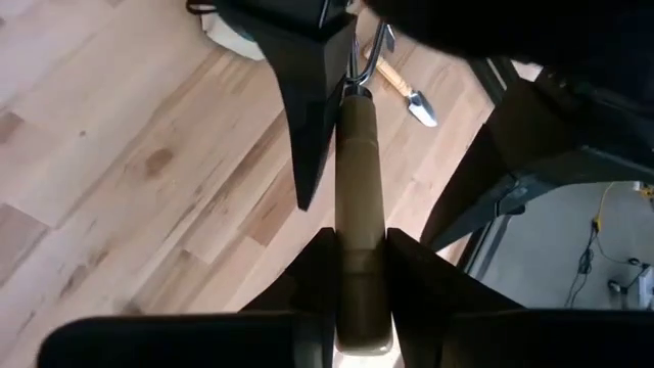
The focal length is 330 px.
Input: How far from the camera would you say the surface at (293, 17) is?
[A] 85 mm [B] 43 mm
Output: [A] 85 mm
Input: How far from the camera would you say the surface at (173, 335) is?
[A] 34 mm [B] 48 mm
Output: [A] 34 mm
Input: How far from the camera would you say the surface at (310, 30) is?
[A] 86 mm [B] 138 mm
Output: [A] 86 mm
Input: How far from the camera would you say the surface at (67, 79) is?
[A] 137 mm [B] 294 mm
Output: [B] 294 mm
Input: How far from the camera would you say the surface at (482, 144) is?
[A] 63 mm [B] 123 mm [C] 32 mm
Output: [B] 123 mm
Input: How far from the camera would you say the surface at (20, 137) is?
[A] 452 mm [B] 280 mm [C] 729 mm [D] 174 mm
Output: [B] 280 mm
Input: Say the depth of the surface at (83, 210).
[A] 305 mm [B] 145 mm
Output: [A] 305 mm
